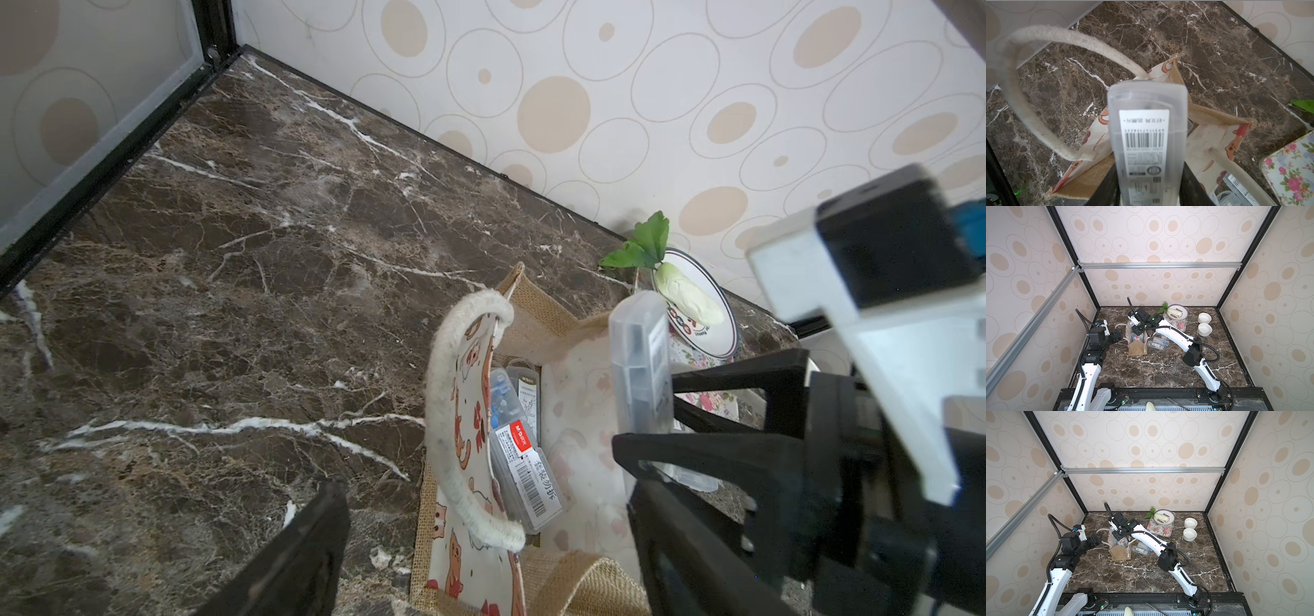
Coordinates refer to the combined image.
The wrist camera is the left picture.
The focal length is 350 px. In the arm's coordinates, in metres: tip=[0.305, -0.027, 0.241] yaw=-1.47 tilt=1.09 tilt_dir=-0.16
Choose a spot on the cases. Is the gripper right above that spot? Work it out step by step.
Cases: pixel (519, 454)
Going straight down, the gripper lands at: (358, 524)
Error right in the picture ~ 0.115 m
Error up in the picture ~ 0.049 m
Picture right, in the arm's axes = (cos(yaw), sin(yaw)) = (cos(-1.47), sin(-1.47)) = (0.101, -0.995)
Picture up, in the arm's axes = (-sin(yaw), cos(yaw)) = (0.995, 0.101)
Move = error right * picture right + error up * picture up = 0.115 * (0.101, -0.995) + 0.049 * (0.995, 0.101) = (0.060, -0.109) m
Target = tip + move = (0.305, -0.027) + (0.060, -0.109) = (0.365, -0.136) m
Length of the move = sqrt(0.060**2 + (-0.109)**2) = 0.124 m
Lined up (within 0.02 m)? 0.124 >= 0.02, so no
